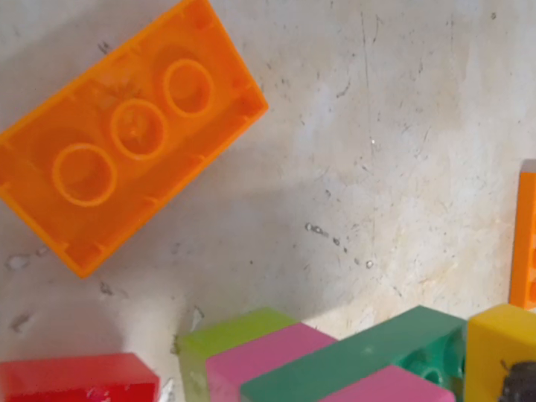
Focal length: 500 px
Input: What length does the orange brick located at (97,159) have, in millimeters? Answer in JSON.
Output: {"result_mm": 61}
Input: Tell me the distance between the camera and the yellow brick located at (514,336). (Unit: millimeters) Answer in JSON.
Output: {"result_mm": 115}
